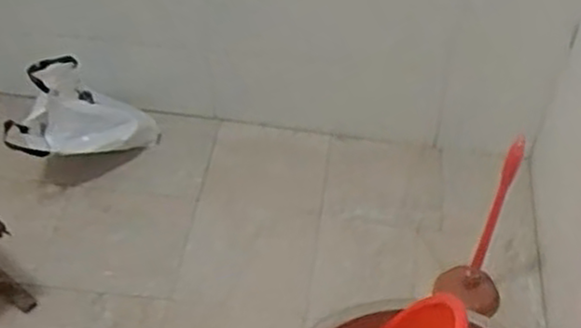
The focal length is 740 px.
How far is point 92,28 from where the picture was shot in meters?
1.762

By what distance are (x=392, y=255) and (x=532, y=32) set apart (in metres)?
0.639

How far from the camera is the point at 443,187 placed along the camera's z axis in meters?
1.717

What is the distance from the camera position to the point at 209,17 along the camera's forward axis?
5.775 ft

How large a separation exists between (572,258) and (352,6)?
29.47 inches

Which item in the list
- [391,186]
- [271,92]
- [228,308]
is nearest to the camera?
[228,308]

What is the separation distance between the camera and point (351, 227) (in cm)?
167.5

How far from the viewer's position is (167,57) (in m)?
1.832

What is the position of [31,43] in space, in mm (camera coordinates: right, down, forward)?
(-584, -269, 1773)

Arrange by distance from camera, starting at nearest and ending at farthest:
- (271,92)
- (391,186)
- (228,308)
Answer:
1. (228,308)
2. (391,186)
3. (271,92)

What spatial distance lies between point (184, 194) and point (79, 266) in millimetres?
293

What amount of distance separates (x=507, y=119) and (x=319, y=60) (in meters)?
0.529

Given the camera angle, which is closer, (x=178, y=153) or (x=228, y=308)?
(x=228, y=308)

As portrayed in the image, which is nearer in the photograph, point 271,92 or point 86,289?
point 86,289

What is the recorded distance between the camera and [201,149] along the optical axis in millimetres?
1768

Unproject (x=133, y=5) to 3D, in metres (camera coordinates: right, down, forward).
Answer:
(-0.345, -0.349, 1.727)

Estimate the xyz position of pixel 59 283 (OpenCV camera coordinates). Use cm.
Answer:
(-47.6, 24.9, 156.5)

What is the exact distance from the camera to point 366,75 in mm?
1878

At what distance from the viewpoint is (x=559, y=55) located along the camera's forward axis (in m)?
1.810

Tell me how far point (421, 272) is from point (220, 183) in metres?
0.493

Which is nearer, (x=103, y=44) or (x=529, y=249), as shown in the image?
(x=529, y=249)

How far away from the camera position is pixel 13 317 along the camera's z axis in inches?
57.73

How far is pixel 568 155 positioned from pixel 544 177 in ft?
0.232
